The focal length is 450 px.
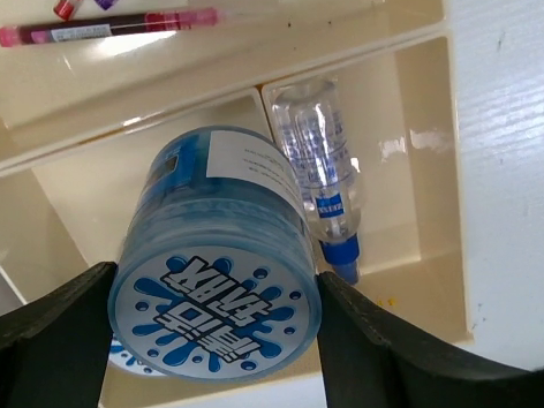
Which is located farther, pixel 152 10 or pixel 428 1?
pixel 152 10

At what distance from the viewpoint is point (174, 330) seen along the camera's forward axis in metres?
0.130

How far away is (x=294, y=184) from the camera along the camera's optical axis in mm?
167

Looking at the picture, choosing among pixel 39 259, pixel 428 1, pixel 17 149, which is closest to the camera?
pixel 428 1

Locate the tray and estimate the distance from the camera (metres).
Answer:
(407,15), 0.199 metres

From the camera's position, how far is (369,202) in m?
0.288

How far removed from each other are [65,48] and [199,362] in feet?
0.599

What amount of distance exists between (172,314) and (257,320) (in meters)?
0.025

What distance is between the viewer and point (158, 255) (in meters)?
0.115

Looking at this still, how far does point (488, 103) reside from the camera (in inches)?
10.46

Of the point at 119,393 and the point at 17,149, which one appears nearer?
the point at 17,149

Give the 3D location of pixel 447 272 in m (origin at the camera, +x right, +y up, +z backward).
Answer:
(0.098, -0.039, -0.261)

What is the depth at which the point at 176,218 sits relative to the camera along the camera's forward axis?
0.403ft

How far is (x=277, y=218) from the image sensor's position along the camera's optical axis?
0.133 m

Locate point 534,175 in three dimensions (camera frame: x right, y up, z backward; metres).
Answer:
(0.159, 0.017, -0.289)

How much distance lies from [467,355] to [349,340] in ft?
0.090

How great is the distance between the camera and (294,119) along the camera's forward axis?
0.766 feet

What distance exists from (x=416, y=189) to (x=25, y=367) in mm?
247

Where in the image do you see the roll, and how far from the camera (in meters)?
(212, 235), 0.115 meters
